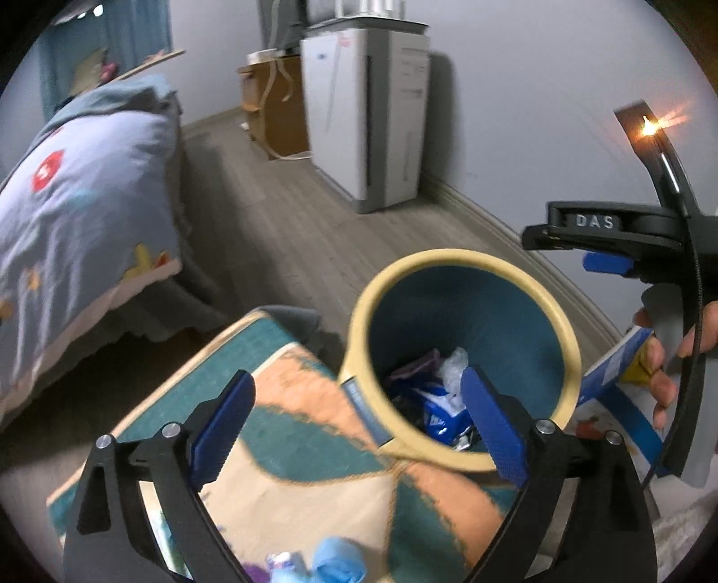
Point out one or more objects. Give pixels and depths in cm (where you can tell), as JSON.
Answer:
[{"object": "bin", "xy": [570, 359], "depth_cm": 23.3}, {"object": "brown cabinet", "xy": [274, 103], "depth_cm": 93.5}, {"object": "white appliance", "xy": [368, 117], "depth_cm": 60.0}, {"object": "patterned rug", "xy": [287, 449], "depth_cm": 21.7}, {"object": "blue quilt", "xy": [81, 215]}]

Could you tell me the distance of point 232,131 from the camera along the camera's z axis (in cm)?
161.3

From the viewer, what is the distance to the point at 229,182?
1030mm

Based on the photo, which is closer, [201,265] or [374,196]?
[201,265]

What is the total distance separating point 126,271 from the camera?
0.249 m

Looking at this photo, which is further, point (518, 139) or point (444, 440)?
point (518, 139)

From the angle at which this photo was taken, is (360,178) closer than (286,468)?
No

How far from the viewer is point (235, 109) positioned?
2053 millimetres

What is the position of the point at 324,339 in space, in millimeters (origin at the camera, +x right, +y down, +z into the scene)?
(-71, 87, 558)

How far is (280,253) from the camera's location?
28.41 inches

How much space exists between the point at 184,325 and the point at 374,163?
63.1 cm

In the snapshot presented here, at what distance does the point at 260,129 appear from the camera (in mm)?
1056

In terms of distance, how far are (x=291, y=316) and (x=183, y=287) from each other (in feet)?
0.740

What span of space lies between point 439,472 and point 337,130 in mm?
828

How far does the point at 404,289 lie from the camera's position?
1.077 feet

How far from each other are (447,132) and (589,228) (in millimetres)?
760

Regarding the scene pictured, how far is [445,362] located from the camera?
40.9 cm

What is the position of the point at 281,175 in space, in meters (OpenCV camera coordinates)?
(-0.324, -0.500, 1.034)
